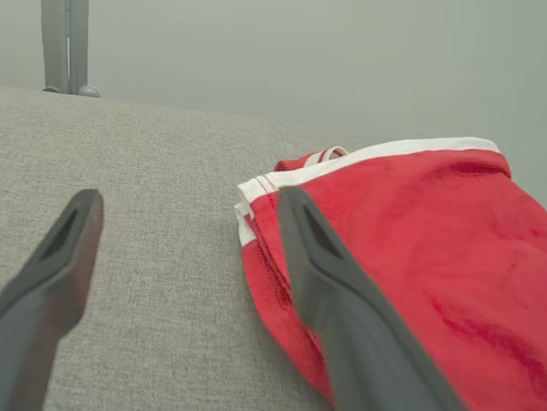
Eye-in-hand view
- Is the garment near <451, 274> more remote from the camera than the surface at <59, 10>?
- no
